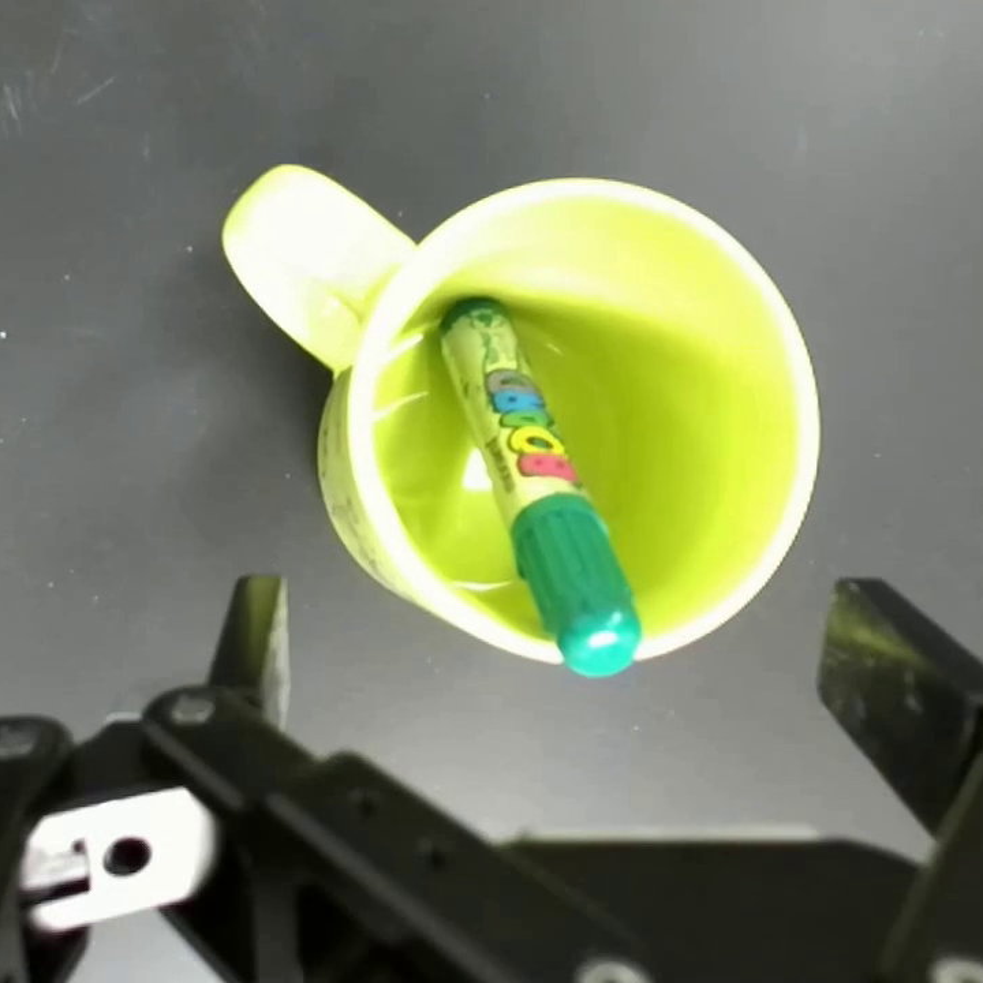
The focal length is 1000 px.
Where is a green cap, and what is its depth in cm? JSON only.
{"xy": [565, 557], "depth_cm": 17.5}
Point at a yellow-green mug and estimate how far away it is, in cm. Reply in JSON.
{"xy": [662, 343], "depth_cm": 21.9}
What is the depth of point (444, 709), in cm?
27.1
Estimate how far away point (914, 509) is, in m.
0.289
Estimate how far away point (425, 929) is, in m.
0.076
